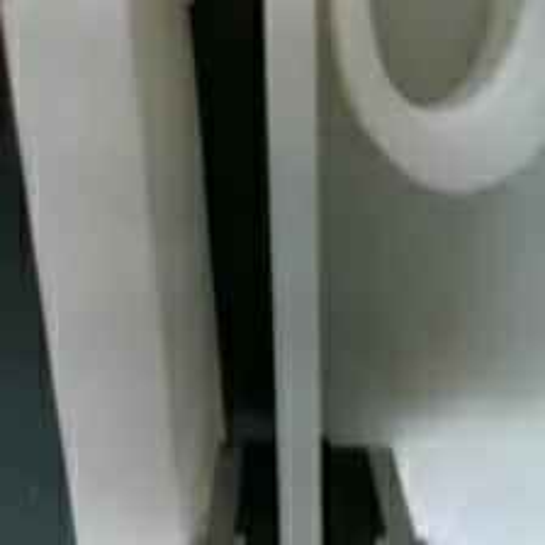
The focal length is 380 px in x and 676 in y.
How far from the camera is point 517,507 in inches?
3.92

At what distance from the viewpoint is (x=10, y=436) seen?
104 millimetres

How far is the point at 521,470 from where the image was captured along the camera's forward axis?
0.323 feet

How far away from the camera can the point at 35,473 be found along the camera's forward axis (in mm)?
105

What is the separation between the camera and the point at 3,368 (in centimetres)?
10.1

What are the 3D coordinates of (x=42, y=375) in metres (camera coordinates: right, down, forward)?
(-0.061, 0.016, 0.101)

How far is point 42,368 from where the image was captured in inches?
3.96

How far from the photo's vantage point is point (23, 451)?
10.5 cm

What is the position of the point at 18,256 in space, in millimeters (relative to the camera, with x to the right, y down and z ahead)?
(-65, -2, 96)

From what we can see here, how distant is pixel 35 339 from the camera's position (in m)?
0.100

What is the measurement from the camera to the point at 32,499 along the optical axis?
0.107 metres

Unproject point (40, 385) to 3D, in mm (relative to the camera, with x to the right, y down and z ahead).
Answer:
(-62, 17, 101)
